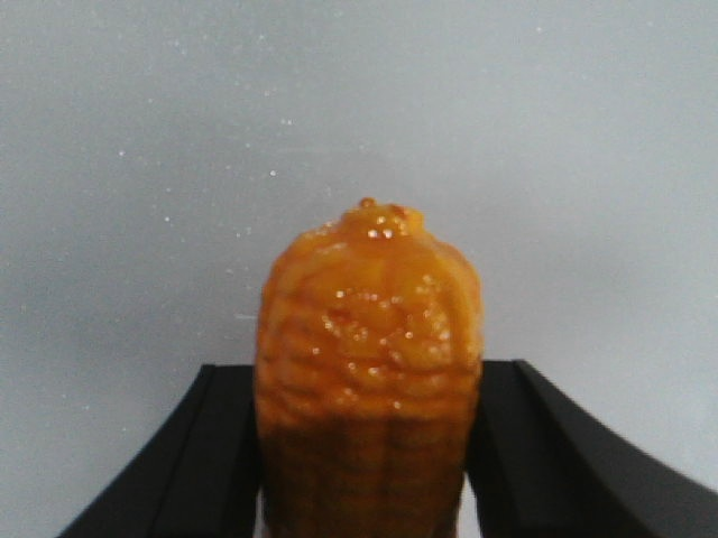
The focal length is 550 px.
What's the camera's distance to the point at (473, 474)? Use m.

It's 0.102 m away.

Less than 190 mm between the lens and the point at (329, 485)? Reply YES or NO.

YES.

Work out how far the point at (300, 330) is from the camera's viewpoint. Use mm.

Approximately 88 mm.

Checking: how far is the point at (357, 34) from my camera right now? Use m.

Its depth is about 0.124 m.

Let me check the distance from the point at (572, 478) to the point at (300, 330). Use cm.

roughly 4.6 cm

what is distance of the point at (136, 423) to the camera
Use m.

That's 0.136 m.

